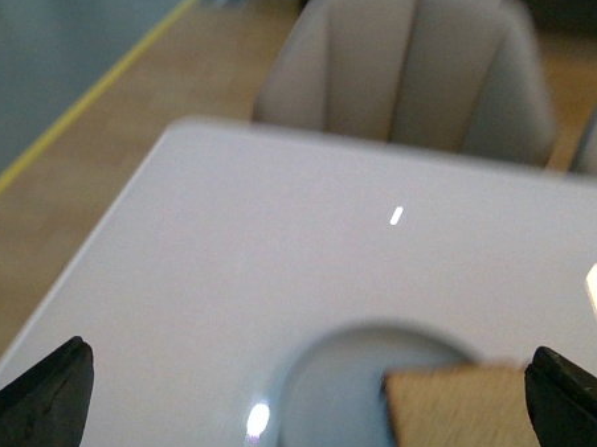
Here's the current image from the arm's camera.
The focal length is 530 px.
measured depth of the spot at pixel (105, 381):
45.0 centimeters
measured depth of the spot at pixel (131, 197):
66.6 centimeters
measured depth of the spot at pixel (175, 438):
41.2 centimeters
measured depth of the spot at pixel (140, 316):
51.2 centimeters
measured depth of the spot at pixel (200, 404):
43.7 centimeters
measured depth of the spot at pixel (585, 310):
56.8 centimeters
